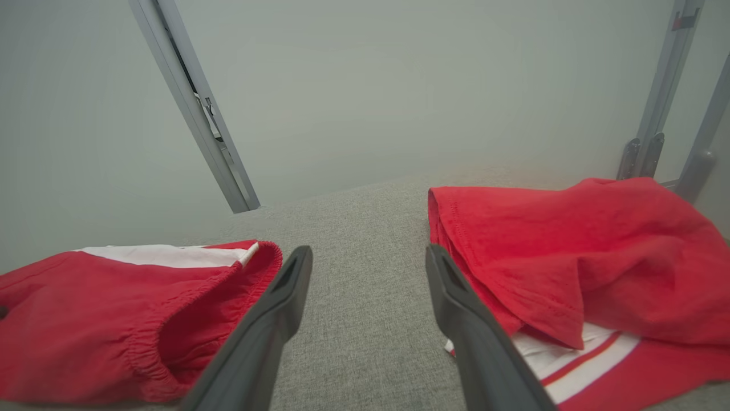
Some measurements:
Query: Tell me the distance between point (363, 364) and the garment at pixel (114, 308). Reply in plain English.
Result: Roughly 15.9 cm in a straight line.
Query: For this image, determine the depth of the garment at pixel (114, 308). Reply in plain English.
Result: Somewhere near 17.1 cm.
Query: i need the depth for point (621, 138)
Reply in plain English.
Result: It's about 69.5 cm away.
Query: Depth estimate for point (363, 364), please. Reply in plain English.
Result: It's 17.0 cm away.
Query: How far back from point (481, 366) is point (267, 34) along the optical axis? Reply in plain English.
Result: Around 46.6 cm deeper.
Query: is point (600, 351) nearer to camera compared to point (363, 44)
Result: Yes.
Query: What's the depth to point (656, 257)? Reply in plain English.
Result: Looks like 14.5 cm.
